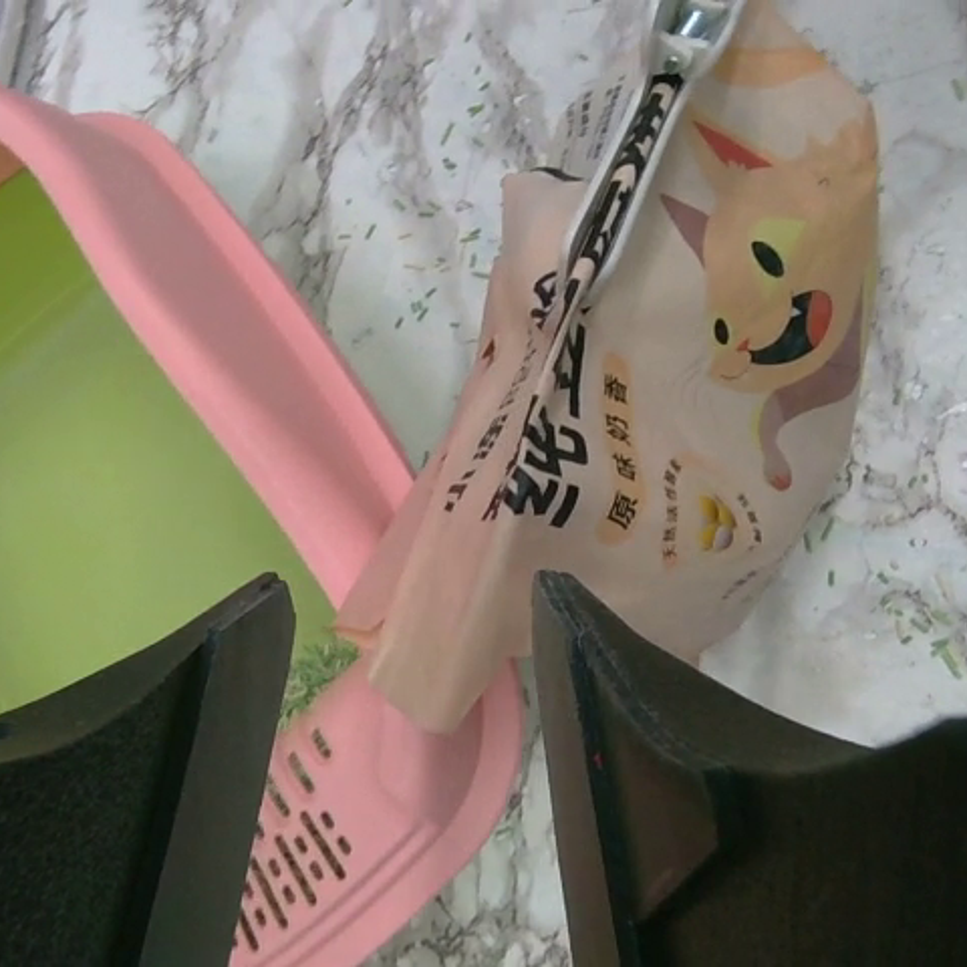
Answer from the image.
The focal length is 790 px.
Input: From the point of view of a person staring straight into this camera, is the litter box at pixel (75, 413) toward their left or right?
Output: Right.
Input: Would the part of the bag at pixel (649, 434) be in the half of this photo touching the neighbouring image if the neighbour went on the left?
Output: No.
